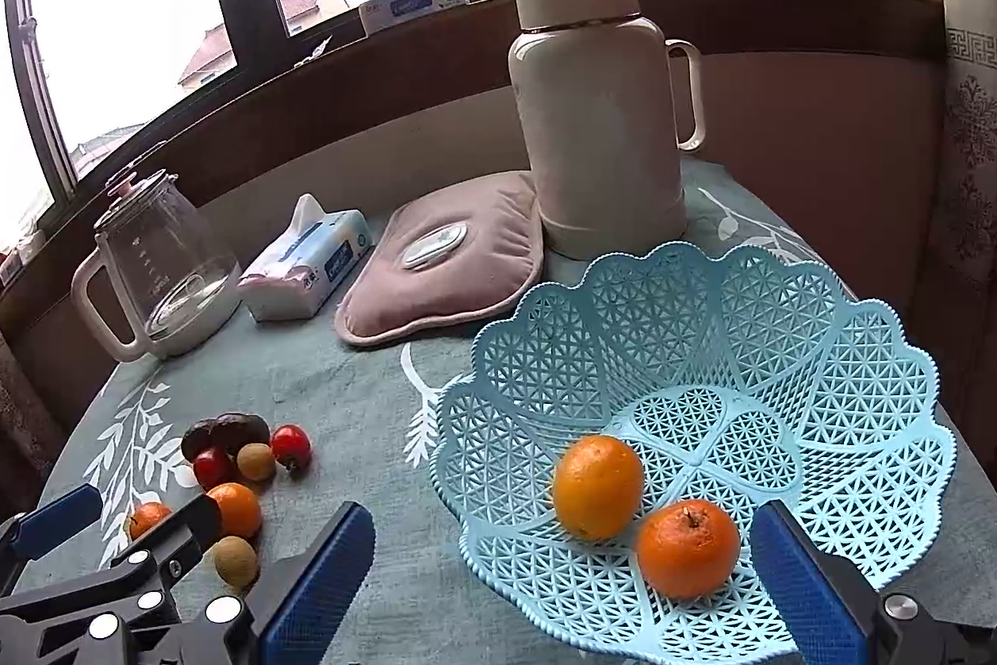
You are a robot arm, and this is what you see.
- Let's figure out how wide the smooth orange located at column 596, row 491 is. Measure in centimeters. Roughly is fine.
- about 4 centimeters
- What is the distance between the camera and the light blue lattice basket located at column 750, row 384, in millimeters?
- about 248 millimeters
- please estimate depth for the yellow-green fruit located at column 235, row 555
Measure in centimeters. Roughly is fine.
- about 21 centimeters
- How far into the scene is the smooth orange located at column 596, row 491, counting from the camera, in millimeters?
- about 186 millimeters
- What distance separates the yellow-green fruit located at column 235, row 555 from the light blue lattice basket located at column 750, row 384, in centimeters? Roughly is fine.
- about 29 centimeters
